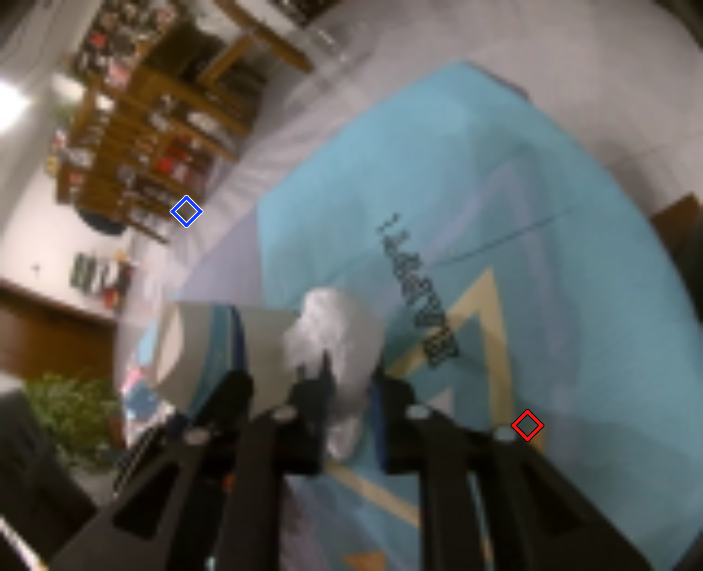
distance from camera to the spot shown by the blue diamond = 1593 mm
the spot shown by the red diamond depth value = 95 mm
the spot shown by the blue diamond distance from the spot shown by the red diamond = 1972 mm
